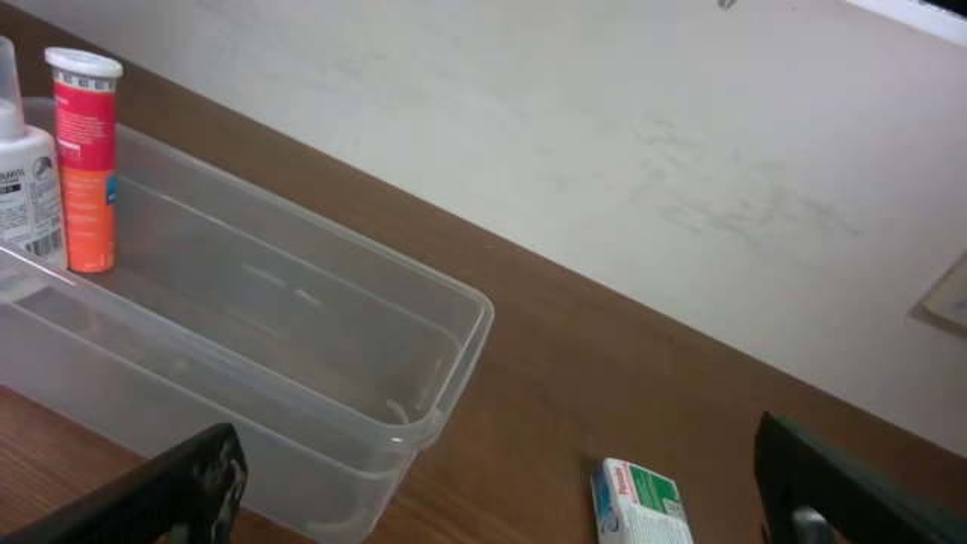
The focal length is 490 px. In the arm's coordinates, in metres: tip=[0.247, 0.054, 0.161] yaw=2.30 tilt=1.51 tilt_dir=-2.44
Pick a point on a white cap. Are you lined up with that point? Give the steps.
White cap: pixel (76, 61)
Going straight down, the gripper lands: below the picture
Offset right in the picture ≈ -0.228 m
Offset up in the picture ≈ 0.225 m
Picture right, in the arm's axes = (cos(yaw), sin(yaw)) = (cos(2.30), sin(2.30)) = (-0.666, 0.746)
Picture up, in the arm's axes = (-sin(yaw), cos(yaw)) = (-0.746, -0.666)
Move = offset right × picture right + offset up × picture up = -0.228 × (-0.666, 0.746) + 0.225 × (-0.746, -0.666) = (-0.016, -0.320) m
New position = tip + move = (0.247, 0.054) + (-0.016, -0.320) = (0.231, -0.266) m
Distance to move = √((-0.016)² + (-0.320)²) = 0.320 m
Lined up (within 0.02 m)? 0.320 ≥ 0.02, so no
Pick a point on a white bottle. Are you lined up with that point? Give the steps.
White bottle: pixel (32, 210)
Going straight down, the gripper lands: below the picture
Offset right in the picture ≈ -0.228 m
Offset up in the picture ≈ 0.189 m
Picture right, in the arm's axes = (cos(yaw), sin(yaw)) = (cos(2.30), sin(2.30)) = (-0.666, 0.746)
Picture up, in the arm's axes = (-sin(yaw), cos(yaw)) = (-0.746, -0.666)
Move = offset right × picture right + offset up × picture up = -0.228 × (-0.666, 0.746) + 0.189 × (-0.746, -0.666) = (0.011, -0.296) m
New position = tip + move = (0.247, 0.054) + (0.011, -0.296) = (0.258, -0.242) m
Distance to move = √(0.011² + (-0.296)²) = 0.296 m
Lined up (within 0.02 m)? 0.296 ≥ 0.02, so no
